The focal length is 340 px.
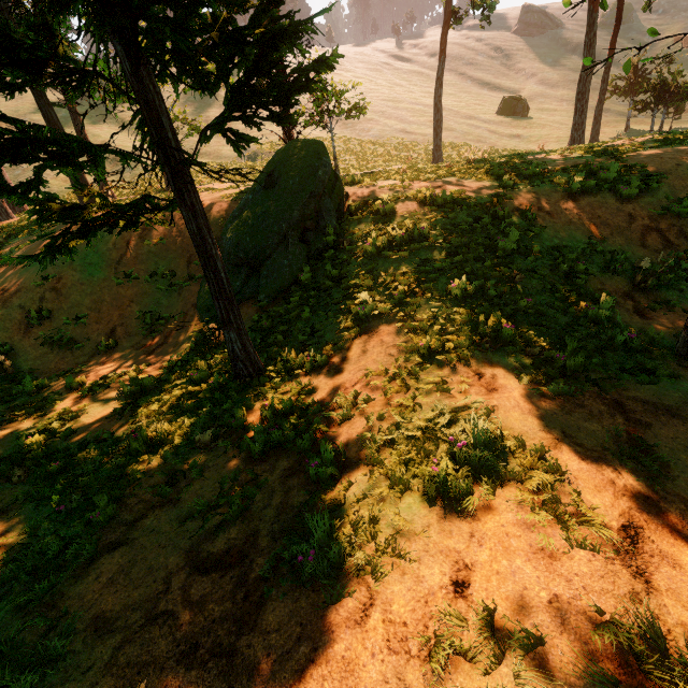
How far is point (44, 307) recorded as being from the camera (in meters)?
11.3

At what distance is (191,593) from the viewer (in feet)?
11.3

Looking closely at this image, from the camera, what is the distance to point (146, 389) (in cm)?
806

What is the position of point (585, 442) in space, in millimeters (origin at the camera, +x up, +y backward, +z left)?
(-1239, -4332, -3039)

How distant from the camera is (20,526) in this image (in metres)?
4.57

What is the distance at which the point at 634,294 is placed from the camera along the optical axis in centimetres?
820

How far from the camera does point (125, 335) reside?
11.4m

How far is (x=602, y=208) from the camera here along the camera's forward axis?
394 inches

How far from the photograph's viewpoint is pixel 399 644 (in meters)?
2.52

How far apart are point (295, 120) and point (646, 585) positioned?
8.18 metres

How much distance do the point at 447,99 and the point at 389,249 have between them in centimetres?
6754

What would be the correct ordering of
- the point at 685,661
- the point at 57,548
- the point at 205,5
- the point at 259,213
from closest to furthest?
the point at 685,661
the point at 57,548
the point at 205,5
the point at 259,213

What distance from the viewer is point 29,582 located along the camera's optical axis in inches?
149

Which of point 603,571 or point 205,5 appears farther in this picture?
point 205,5

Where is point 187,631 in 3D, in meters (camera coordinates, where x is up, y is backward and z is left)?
(-2.61, -3.13, 1.42)

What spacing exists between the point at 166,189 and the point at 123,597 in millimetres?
24526

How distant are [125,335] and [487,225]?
11.8 metres

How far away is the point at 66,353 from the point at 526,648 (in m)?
13.4

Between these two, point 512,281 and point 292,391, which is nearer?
point 292,391

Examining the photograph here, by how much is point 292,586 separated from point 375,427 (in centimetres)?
237

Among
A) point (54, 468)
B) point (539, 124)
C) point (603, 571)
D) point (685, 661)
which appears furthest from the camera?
point (539, 124)

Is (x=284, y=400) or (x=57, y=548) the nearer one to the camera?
(x=57, y=548)

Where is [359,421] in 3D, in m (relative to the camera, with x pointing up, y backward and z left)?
(-1.22, -5.39, -0.24)
